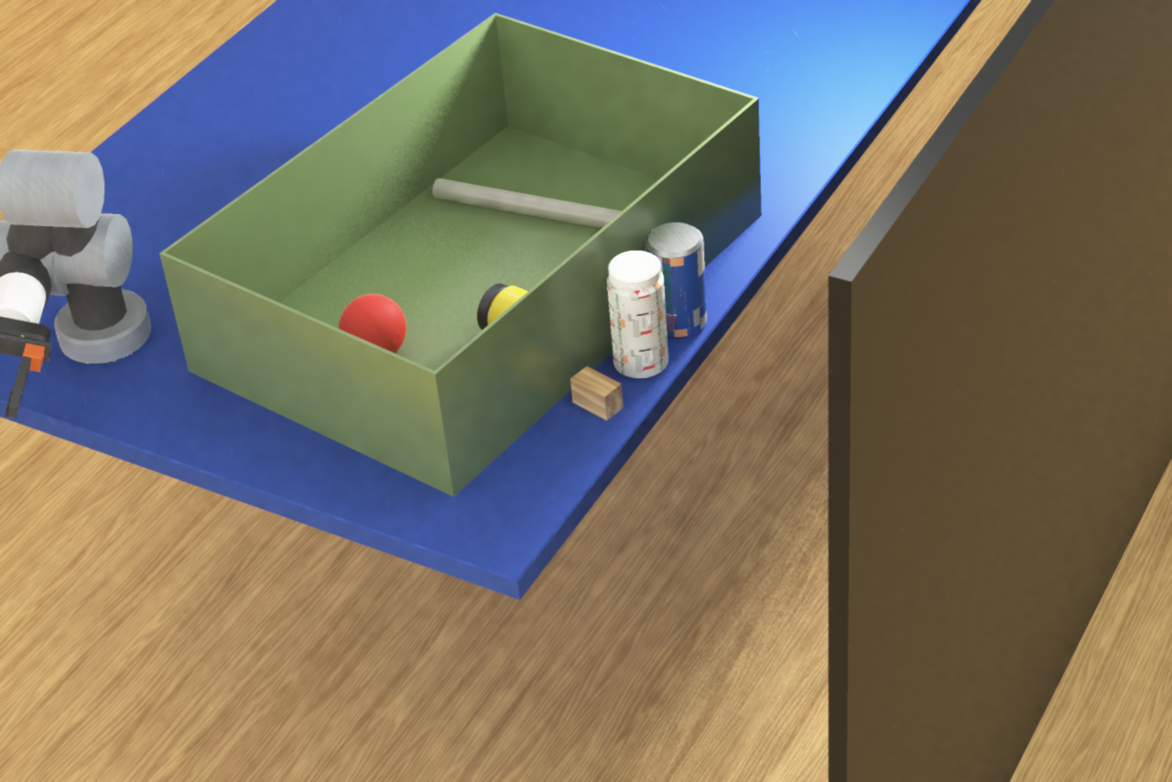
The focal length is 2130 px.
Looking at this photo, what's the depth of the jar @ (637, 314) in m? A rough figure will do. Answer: ~2.3 metres.
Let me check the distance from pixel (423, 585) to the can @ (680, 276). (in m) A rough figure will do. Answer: ~1.0 metres.
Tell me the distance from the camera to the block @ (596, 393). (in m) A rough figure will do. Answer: ~2.3 metres.
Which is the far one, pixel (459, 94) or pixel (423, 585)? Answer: Pixel (423, 585).
